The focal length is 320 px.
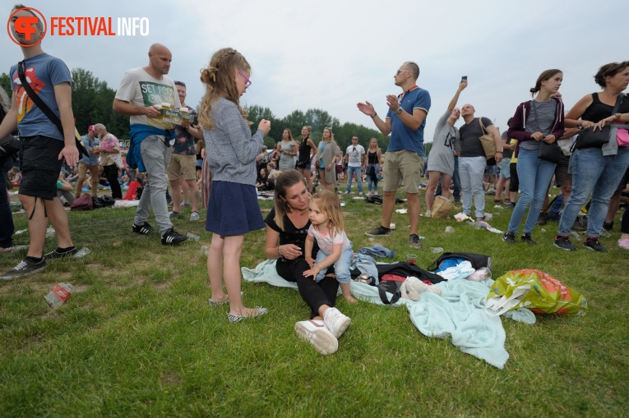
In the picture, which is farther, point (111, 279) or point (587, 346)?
point (111, 279)

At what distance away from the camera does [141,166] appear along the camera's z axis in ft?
14.7

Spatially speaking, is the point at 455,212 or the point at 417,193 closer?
the point at 417,193

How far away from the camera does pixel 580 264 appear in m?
3.71

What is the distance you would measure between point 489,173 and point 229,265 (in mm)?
15223

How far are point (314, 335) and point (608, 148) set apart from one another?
452 cm

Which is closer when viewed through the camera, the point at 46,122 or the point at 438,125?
the point at 46,122

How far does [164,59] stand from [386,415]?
15.2 feet

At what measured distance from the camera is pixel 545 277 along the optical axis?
99.9 inches

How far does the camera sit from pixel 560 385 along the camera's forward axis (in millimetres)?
1751

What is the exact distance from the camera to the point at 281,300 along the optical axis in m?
2.79

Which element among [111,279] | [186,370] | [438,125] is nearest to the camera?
[186,370]

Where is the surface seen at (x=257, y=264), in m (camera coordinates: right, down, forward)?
(-0.68, 0.67, 3.84)

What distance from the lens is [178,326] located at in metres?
2.27

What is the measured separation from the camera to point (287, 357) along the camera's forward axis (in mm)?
1959

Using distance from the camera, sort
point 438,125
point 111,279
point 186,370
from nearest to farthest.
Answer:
point 186,370, point 111,279, point 438,125

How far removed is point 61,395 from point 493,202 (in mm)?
10315

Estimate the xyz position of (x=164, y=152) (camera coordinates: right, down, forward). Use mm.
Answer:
(-2146, -814, 4598)

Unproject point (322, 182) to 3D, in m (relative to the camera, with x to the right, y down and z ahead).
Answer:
(0.27, -0.85, 10.37)

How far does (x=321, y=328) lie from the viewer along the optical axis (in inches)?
79.4

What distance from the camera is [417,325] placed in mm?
2273

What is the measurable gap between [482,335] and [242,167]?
2.07m

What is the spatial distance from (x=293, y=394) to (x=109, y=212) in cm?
702
